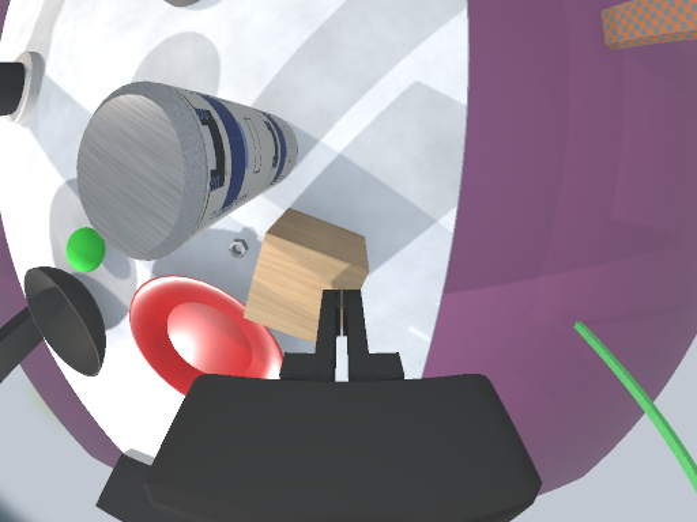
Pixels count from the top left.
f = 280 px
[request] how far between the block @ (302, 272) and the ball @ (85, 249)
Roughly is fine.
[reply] About 21 cm.
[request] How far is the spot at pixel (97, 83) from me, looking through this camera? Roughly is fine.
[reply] About 15 cm.
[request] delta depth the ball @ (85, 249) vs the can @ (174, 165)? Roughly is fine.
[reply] About 12 cm.
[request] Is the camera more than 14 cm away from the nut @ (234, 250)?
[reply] Yes.
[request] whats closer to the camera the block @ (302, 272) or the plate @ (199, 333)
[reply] The block.
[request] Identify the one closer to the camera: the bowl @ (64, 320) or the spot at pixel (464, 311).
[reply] The bowl @ (64, 320).
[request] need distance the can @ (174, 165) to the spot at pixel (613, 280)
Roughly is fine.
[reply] About 194 cm.
